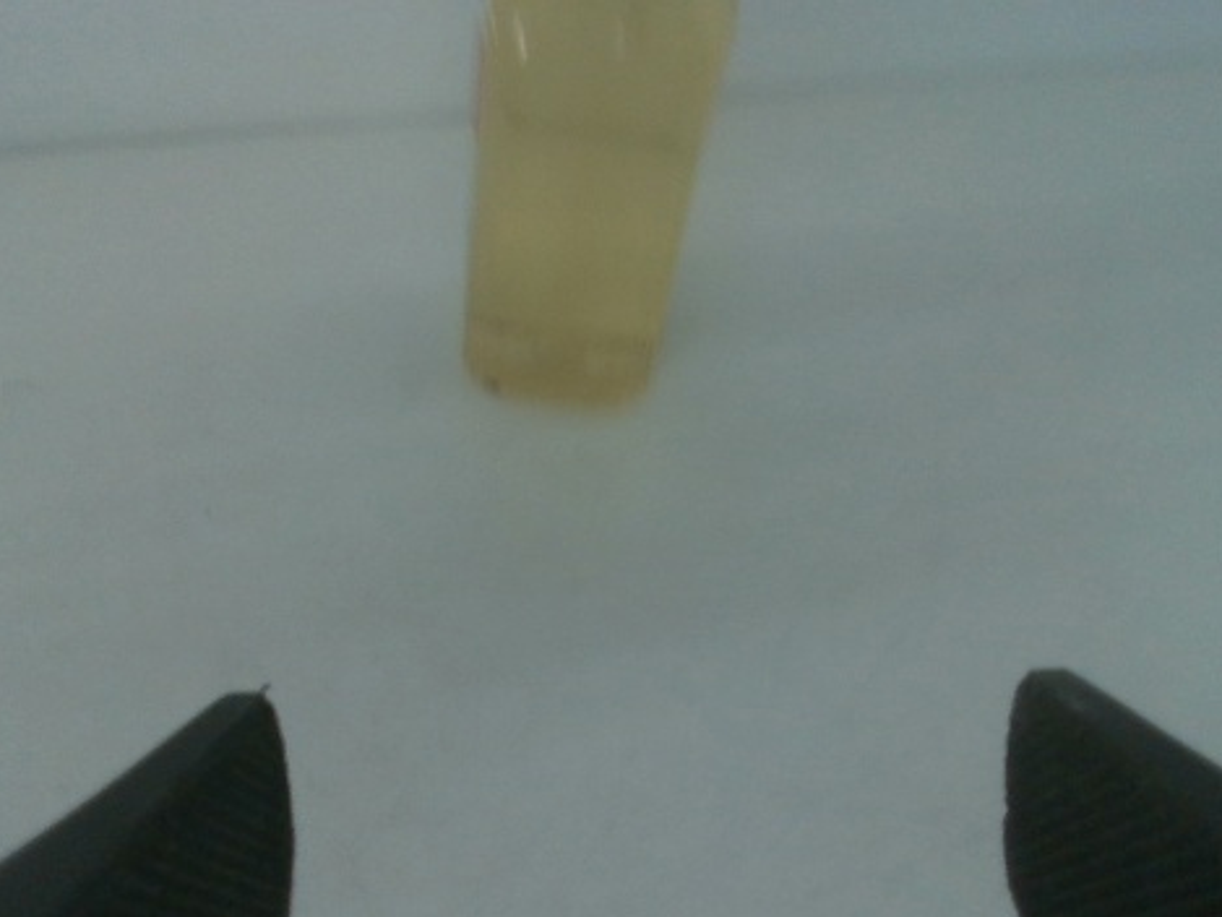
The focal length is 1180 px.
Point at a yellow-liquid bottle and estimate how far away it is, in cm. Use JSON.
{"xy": [600, 66], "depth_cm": 28.3}
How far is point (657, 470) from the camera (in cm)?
36.1
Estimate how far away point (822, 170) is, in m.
0.480
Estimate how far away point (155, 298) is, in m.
0.384
